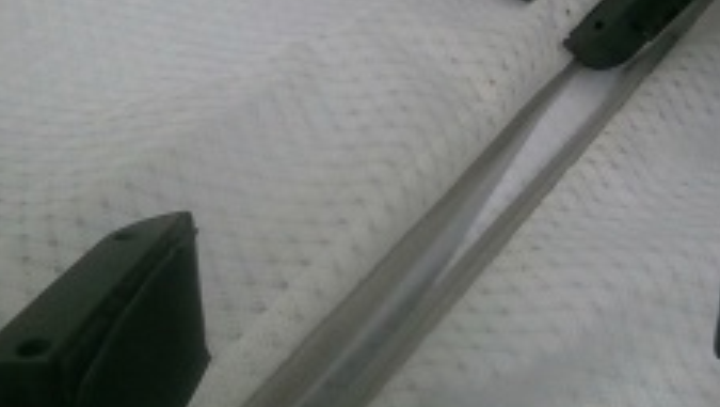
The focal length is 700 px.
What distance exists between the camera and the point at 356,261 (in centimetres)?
17.1

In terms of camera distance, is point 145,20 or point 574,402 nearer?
point 574,402

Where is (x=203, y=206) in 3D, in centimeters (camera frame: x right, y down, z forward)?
(-4.0, 0.1, 18.0)

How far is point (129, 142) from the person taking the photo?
7.54 inches

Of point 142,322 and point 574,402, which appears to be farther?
point 574,402

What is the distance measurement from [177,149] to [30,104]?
4.6cm

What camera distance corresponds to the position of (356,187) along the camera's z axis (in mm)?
184

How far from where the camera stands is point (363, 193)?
183 millimetres

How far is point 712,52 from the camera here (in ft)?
0.725

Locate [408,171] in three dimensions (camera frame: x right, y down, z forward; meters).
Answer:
(0.013, -0.009, 0.185)

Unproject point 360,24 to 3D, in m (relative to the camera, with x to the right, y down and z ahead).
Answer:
(0.000, -0.058, 0.224)

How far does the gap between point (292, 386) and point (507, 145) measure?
0.298ft

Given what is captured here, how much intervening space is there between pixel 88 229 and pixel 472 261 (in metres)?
0.095

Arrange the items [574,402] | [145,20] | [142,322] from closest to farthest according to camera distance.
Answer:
[142,322]
[574,402]
[145,20]

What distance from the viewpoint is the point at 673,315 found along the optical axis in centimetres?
16.7

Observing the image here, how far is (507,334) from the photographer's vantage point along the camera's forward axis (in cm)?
16.1

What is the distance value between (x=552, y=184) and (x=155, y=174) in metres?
0.106

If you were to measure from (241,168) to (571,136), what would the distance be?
95mm

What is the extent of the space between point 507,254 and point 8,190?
12.8 cm

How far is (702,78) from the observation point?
0.703ft

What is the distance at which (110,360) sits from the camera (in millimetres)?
73

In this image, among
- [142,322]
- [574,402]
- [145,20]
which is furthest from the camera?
[145,20]
